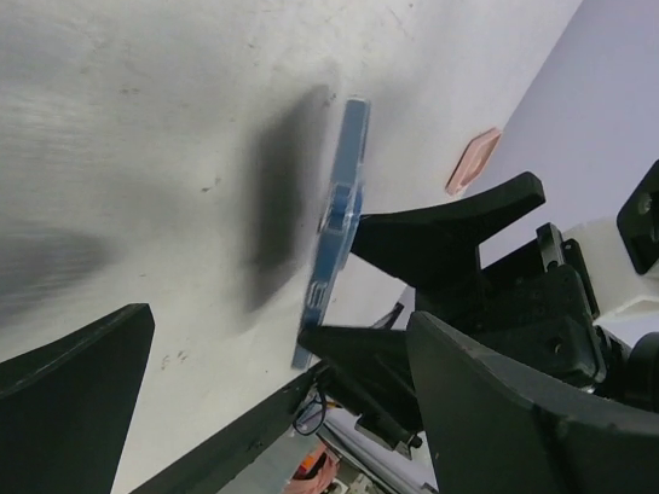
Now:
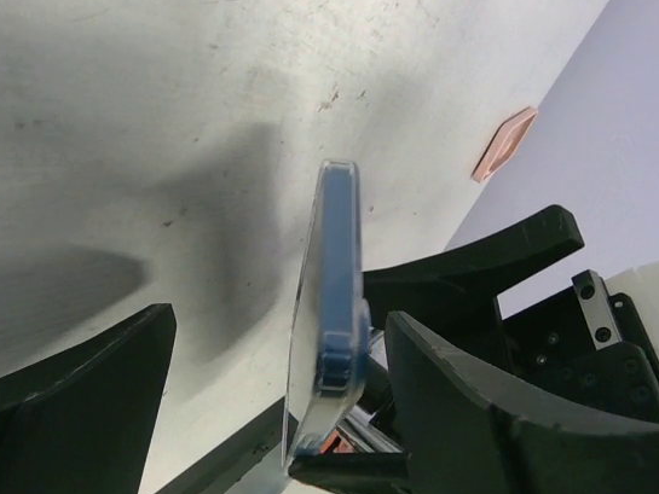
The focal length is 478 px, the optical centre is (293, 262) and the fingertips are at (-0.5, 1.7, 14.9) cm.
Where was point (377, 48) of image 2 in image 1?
[367, 59]
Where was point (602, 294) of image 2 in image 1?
[557, 240]
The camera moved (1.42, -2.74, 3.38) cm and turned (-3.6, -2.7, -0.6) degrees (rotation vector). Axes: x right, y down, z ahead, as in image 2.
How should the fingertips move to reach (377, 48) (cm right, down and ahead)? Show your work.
Same point in image 1: (367, 59)
Lens distortion: small
Without the rotation = (367, 59) rotated by (3.6, 2.7, 0.6) degrees = (395, 21)
Shift in y = 21 - 48 = -27 px
Pixels from centre = 21 - 262 = -241 px
Depth = (focal length · move down - pixels from centre · move ahead) / shift = (478 · (-2.74) - (-241) · 3.38) / (-27) = (-1309.72 - (-814.58)) / (-27) = -495.14 / (-27) = 18.3 cm
Right of the camera = (x - centre x) · depth / focal length = (377 - 293) · 18.3 / 478 = 3.2 cm
Down from the camera = (y - centre y) · depth / focal length = (48 - 262) · 18.3 / 478 = -8.2 cm
From the fingertips = (right, down, depth) - fingertips = (3.2, -8.2, 18.3) - (-0.5, 1.7, 14.9) = (3.7, -9.9, 3.4) cm
Between the fingers? no
